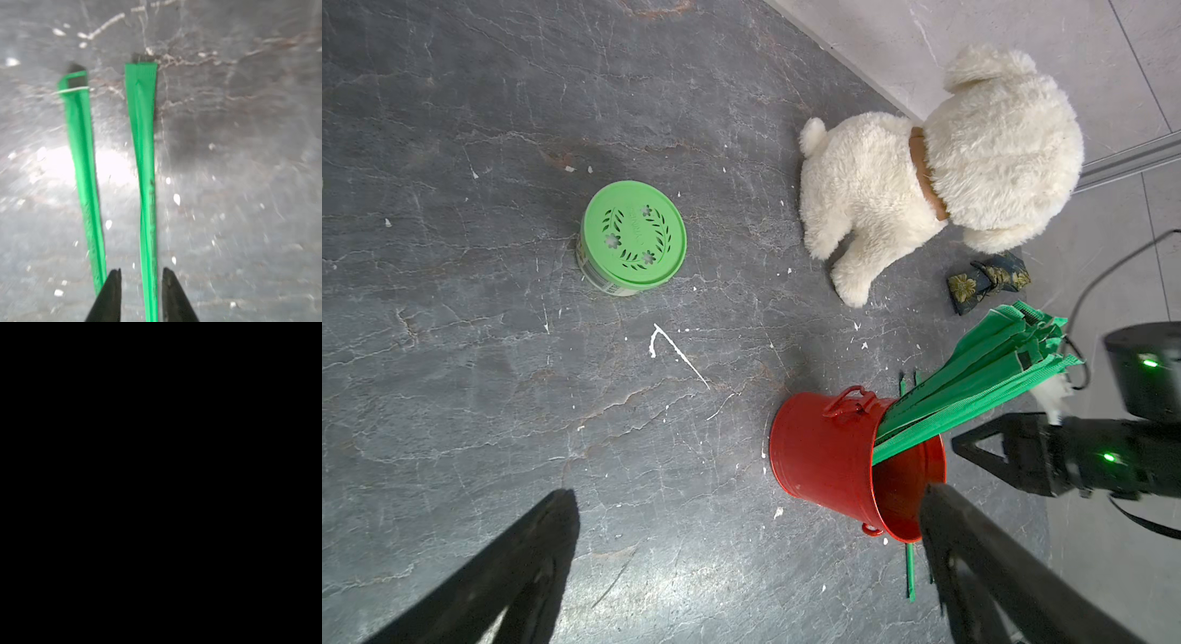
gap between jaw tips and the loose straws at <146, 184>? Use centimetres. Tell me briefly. The separation between the fingertips and the loose straws at <146, 184> measures 4.8 cm.
